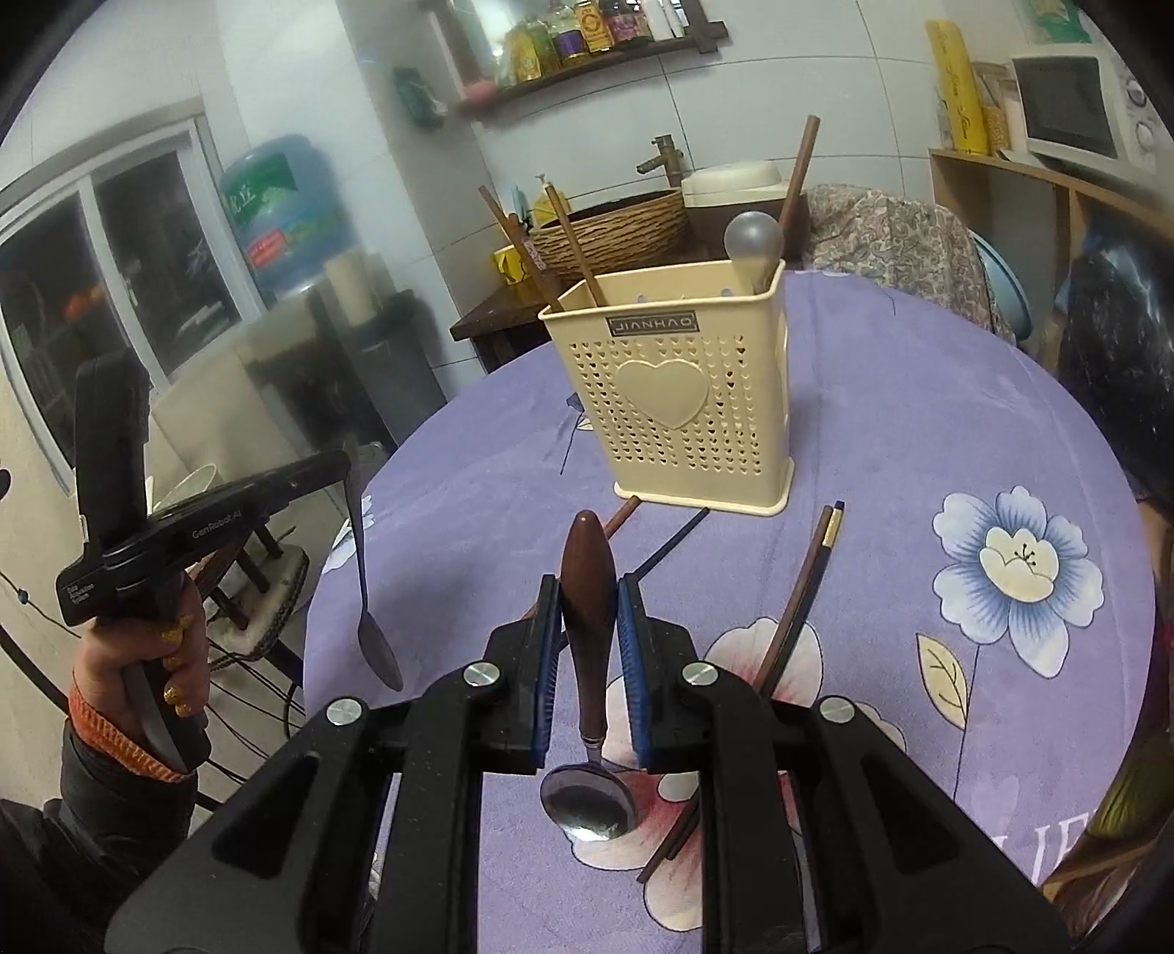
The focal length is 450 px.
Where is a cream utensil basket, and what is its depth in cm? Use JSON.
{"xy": [679, 372], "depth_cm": 24.4}
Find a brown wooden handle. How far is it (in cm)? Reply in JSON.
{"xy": [588, 568], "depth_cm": 11.7}
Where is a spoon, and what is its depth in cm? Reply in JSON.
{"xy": [752, 233], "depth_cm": 22.0}
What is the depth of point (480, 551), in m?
0.350
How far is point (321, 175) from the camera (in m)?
0.789
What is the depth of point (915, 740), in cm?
14.5
